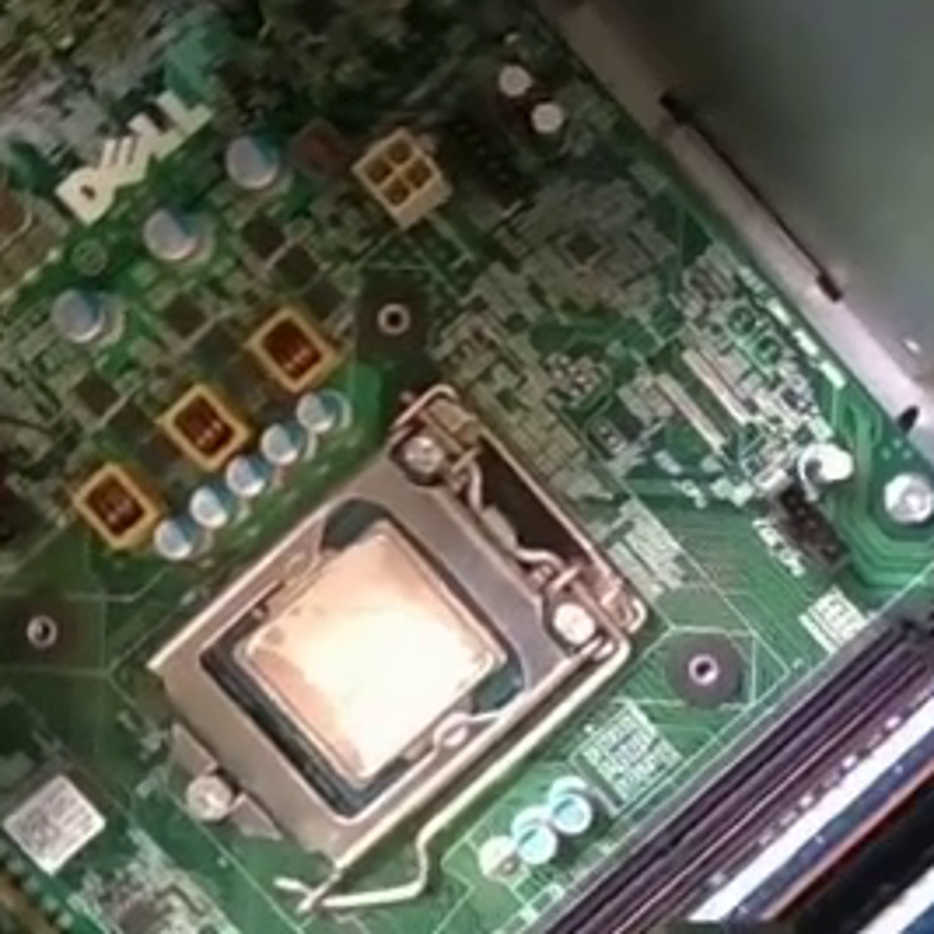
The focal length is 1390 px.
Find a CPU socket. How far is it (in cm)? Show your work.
Position in the image: (435, 620)
Edge pixels: (243, 788), (551, 503)
Span in pixels = sqrt((551 - 243)^2 + (788 - 503)^2) = 420 px
Actual span: about 6.6 cm
Depth = focal length * actual span / span in pixels = 1390 * 6.6 / 420 = 21.8 cm
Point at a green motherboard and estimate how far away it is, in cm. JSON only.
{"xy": [323, 498], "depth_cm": 21.8}
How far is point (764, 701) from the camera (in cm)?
22.7
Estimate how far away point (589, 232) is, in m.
0.221
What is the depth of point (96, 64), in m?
0.216
